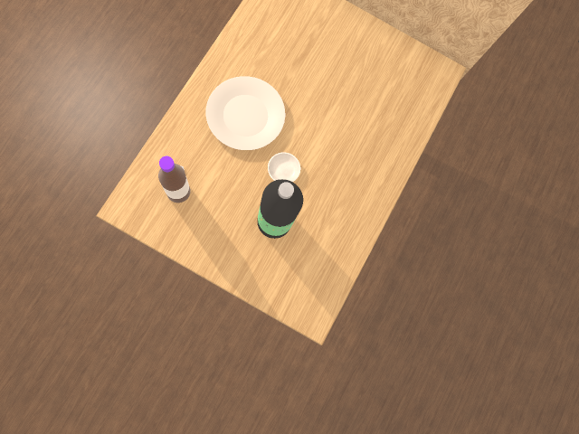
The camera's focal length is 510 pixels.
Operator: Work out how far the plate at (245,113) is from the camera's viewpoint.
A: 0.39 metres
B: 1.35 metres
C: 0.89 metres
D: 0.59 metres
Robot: B
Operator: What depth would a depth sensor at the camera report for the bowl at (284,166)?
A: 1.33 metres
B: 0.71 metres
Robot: A
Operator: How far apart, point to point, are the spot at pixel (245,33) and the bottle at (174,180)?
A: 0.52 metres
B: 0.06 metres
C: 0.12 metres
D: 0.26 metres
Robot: A
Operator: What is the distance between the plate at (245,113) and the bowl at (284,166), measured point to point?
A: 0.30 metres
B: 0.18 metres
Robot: B
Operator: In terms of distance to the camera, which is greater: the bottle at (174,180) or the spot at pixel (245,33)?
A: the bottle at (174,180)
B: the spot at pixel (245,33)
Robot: B
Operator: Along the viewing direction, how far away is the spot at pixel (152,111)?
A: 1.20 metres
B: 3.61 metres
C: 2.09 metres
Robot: C
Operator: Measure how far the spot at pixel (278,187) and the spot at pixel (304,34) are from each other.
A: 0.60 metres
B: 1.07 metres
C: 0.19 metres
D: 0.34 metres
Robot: A
